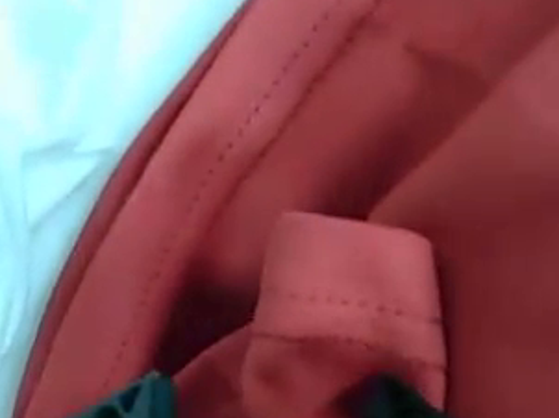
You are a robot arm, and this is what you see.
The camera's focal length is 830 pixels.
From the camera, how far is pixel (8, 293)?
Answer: 151mm
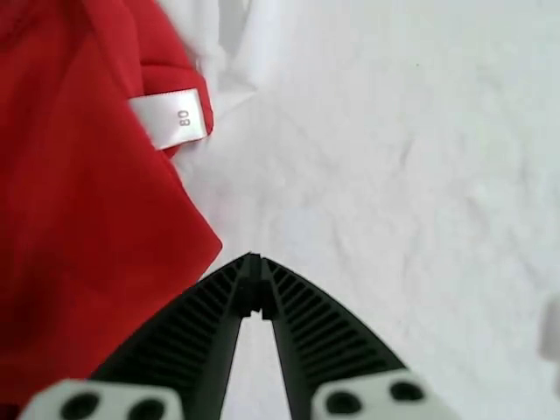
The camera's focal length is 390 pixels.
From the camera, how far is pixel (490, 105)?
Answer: 160mm
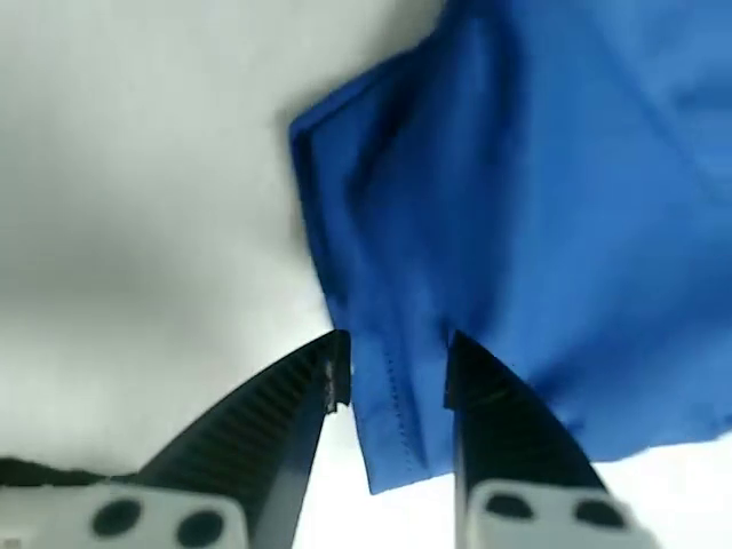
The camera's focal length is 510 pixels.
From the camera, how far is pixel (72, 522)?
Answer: 69mm
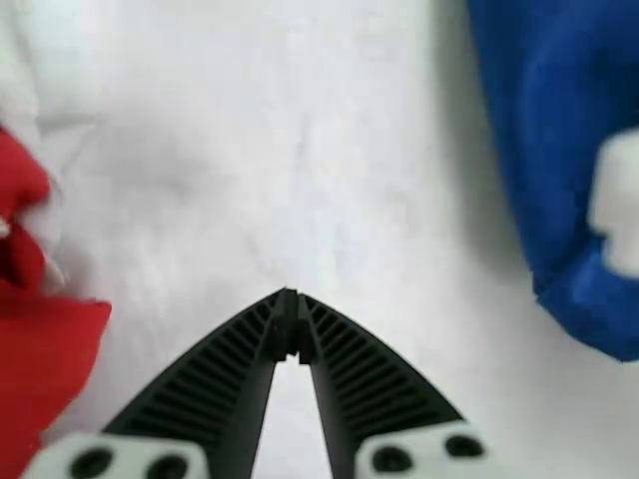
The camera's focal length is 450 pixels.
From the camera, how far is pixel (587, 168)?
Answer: 147mm
